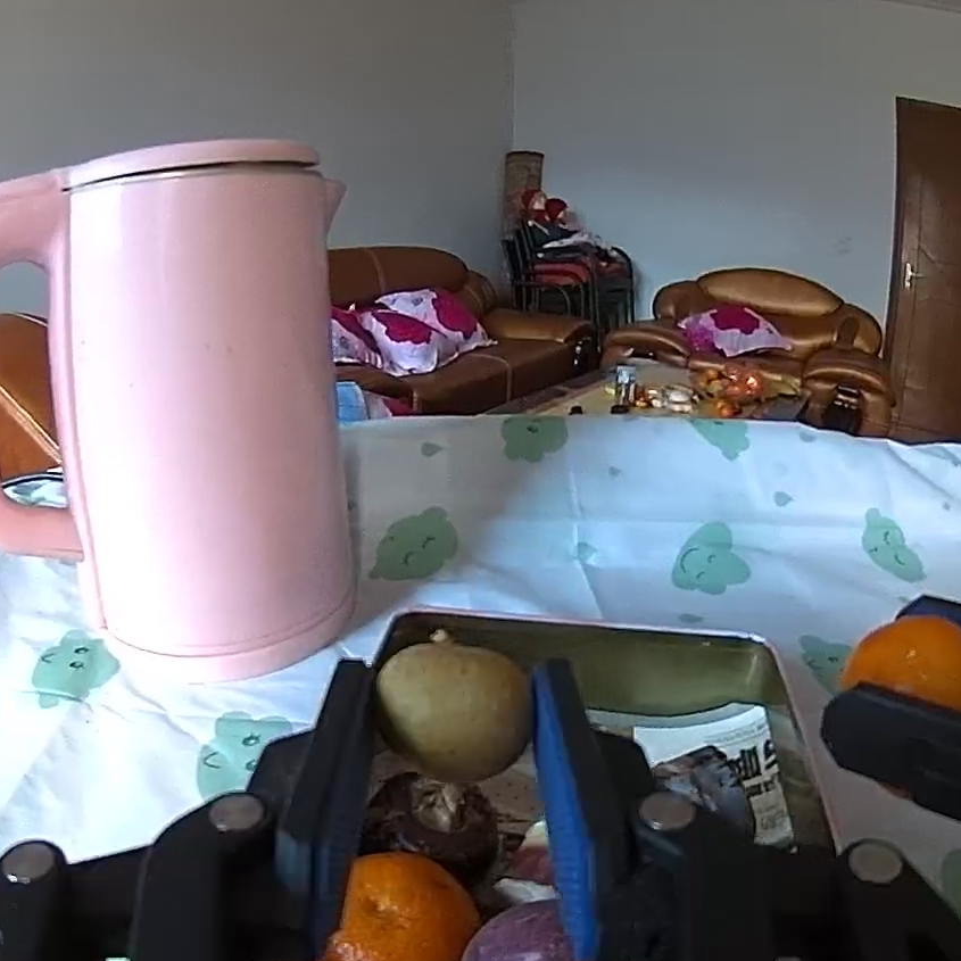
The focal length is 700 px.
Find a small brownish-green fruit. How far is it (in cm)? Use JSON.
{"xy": [456, 704], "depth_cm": 10.6}
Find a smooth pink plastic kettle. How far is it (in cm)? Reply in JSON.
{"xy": [190, 365], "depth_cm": 25.2}
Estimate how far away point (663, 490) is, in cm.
43.1
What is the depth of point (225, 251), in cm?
24.3
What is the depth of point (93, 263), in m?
0.233
